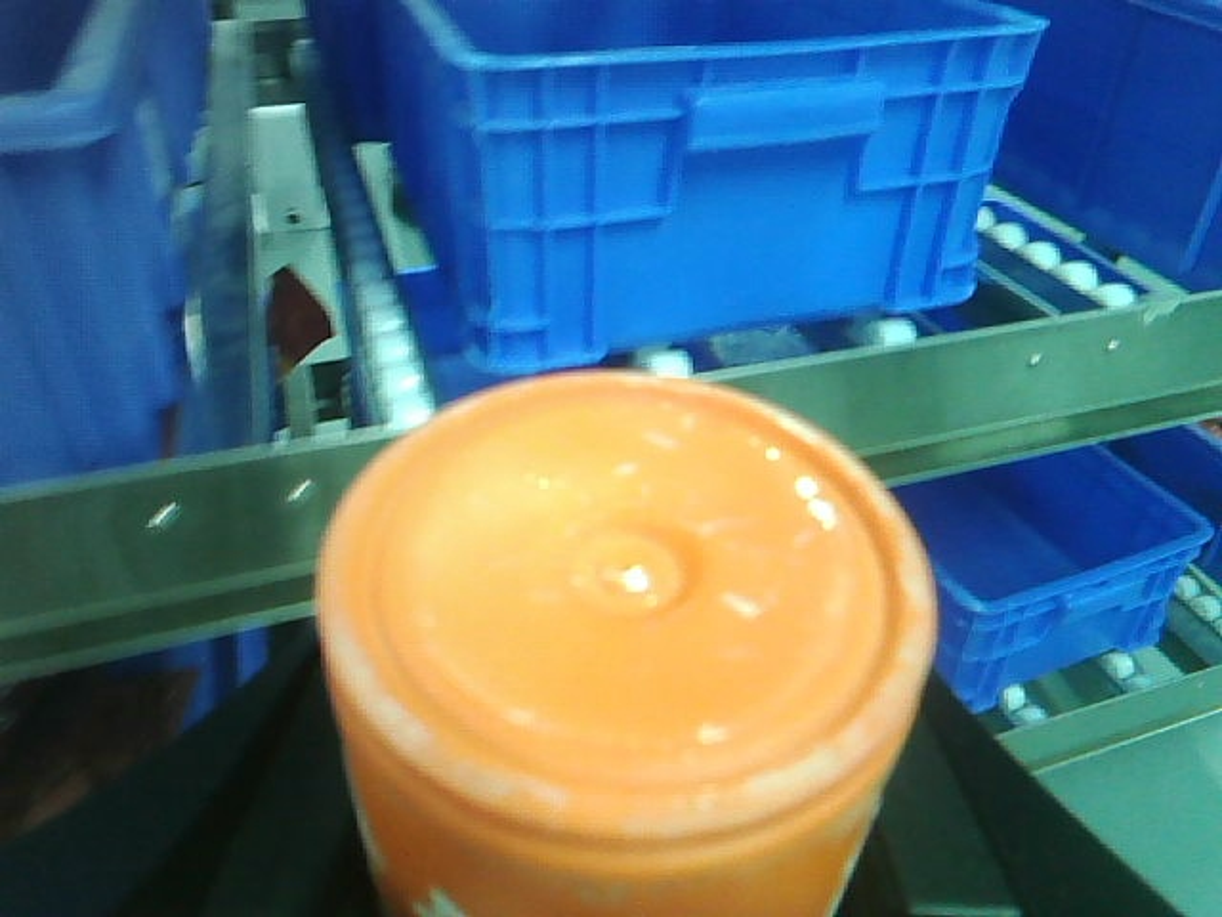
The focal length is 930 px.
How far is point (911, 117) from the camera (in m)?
0.529
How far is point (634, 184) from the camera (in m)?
0.494
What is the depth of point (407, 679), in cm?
7.4
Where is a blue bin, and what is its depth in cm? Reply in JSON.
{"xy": [707, 172], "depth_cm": 50.6}
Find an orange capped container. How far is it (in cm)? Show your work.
Location: (629, 610)
Edge pixels: (321, 643), (932, 643)
Apparent size = 932 − 321 = 611 px
Physical size ≈ 5.1 cm
Depth = focal length × physical size / apparent size = 930 × 5.1 / 611 = 7.8 cm
